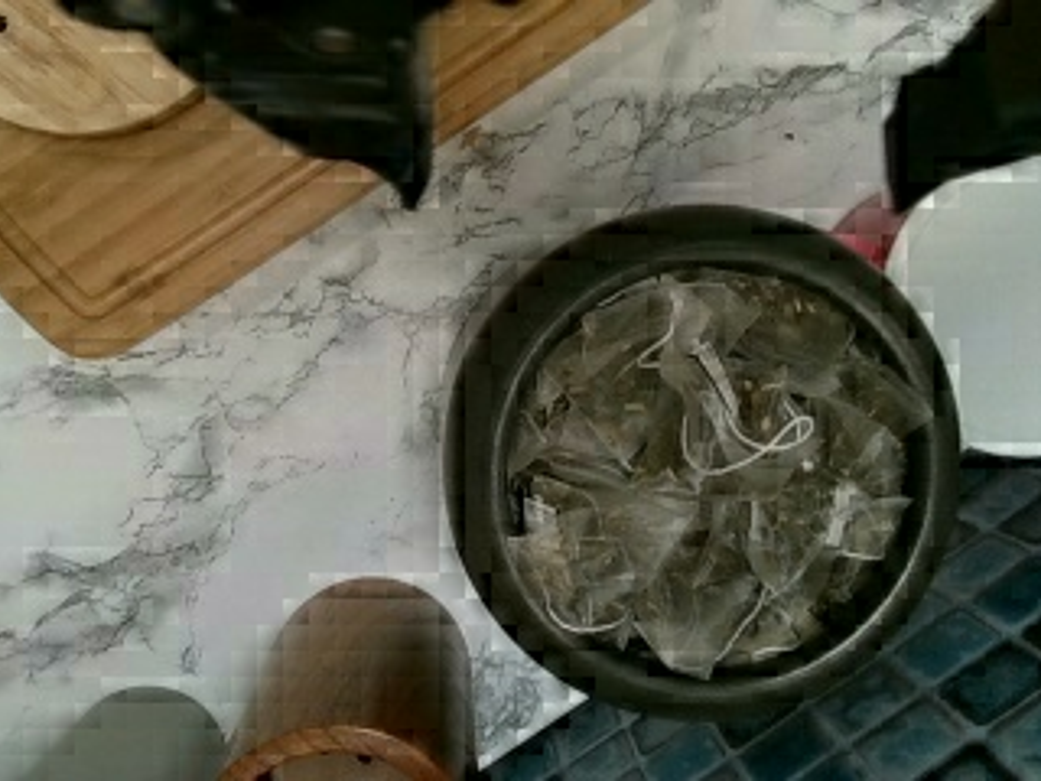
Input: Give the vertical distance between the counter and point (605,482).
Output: 147 millimeters.
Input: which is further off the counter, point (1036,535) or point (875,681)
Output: Point (875,681).
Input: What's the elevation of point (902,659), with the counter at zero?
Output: 88 millimeters.
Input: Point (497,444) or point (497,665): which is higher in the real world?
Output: Point (497,444).
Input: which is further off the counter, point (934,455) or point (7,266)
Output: Point (934,455).
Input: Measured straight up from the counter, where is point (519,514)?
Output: 146 millimeters.
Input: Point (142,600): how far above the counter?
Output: 0 millimeters.
